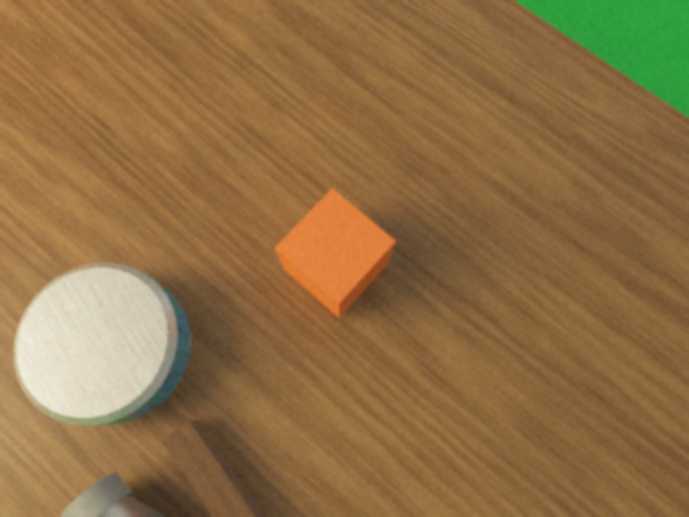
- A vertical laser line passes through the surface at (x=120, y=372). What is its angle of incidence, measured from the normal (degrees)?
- ~0 deg
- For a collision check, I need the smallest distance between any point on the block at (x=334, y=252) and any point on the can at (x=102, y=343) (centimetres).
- ~6.2 cm
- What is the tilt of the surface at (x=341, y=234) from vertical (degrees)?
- ~90 deg
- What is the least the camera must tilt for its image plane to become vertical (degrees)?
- ~75 deg
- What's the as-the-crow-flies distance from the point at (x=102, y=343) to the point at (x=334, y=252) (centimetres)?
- ~12.8 cm
